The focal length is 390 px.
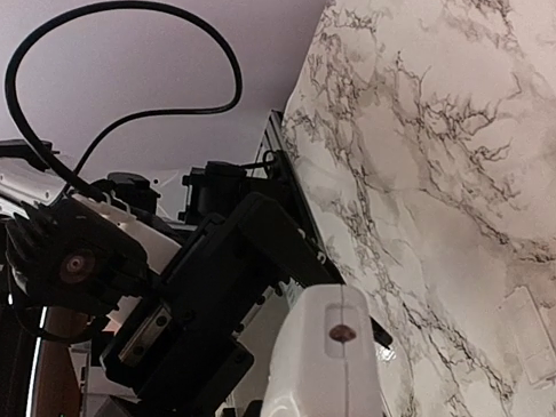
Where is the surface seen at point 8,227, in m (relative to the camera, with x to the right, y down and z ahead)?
(-0.093, 0.006, 0.115)

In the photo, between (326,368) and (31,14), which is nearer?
(326,368)

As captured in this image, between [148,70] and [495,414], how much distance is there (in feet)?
2.17

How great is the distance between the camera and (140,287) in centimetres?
16.0

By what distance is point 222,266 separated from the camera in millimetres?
174

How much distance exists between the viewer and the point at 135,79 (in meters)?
0.63

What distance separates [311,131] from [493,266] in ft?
1.15

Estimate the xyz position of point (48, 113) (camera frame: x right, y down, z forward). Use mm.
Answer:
(-427, -176, 635)

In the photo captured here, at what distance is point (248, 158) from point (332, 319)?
73.4 cm

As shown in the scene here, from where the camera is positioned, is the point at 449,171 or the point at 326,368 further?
the point at 449,171

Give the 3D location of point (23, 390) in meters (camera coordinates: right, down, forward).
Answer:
(-2.972, 2.061, 3.576)

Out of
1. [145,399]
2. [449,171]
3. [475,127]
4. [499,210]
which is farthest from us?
[449,171]

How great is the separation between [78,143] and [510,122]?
0.72 meters

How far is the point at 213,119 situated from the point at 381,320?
0.52 metres

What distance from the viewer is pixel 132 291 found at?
6.17 inches

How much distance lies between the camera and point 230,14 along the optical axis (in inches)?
22.67

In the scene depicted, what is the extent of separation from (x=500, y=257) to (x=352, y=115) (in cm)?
24.7

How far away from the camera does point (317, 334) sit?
0.227ft

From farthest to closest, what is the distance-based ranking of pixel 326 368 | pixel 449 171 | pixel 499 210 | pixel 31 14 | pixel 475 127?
pixel 31 14, pixel 449 171, pixel 475 127, pixel 499 210, pixel 326 368

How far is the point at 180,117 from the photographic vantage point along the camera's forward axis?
69.9 cm

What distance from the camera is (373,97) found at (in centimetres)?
37.9

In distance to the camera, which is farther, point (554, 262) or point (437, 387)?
point (437, 387)

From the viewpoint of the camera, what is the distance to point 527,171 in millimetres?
200
